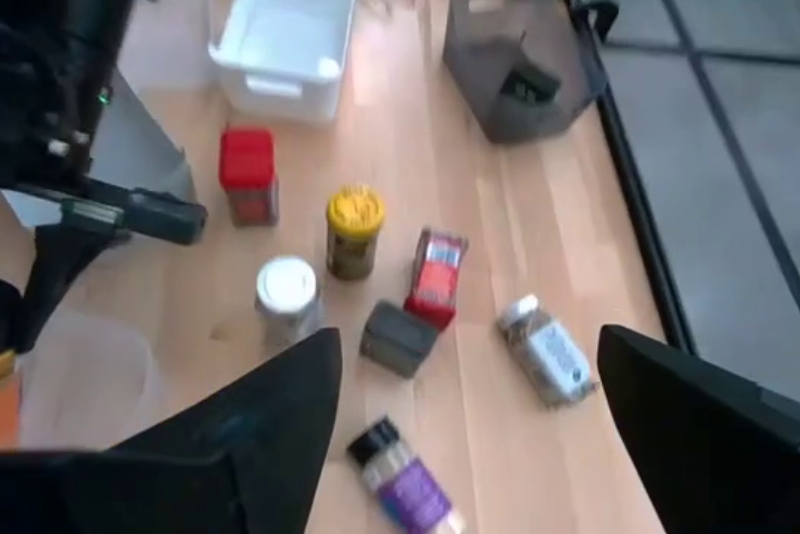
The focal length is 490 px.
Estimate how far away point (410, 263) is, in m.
0.522
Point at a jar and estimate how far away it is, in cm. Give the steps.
Location: (355, 208)
Opposite edges: (328, 232), (377, 232)
Size in the image = 377 - 328 = 49 px
True size: about 4.3 cm
Depth = focal length * true size / size in the image = 490 * 4.3 / 49 = 43.0 cm
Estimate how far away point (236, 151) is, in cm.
44.5
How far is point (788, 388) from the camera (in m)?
1.556
